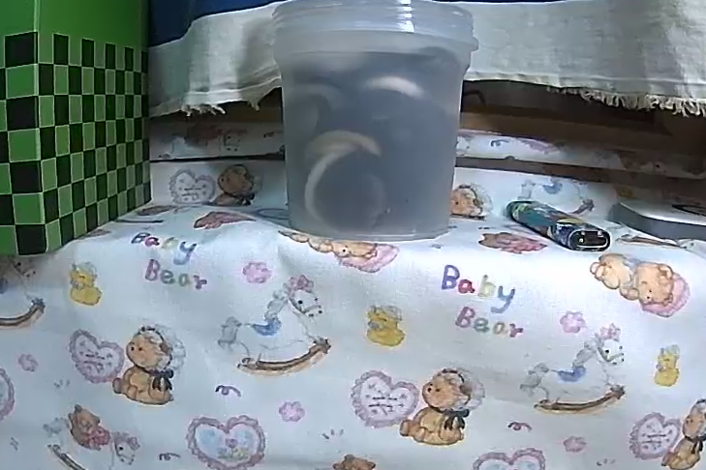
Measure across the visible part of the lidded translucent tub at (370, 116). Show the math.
True size: about 7.9 cm
Edges: (281, 112), (459, 124)
Apparent size = sqrt((459 - 281)^2 + (124 - 112)^2) = 178 px
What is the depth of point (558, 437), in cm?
25.1
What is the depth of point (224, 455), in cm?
26.8
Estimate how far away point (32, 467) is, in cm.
28.9
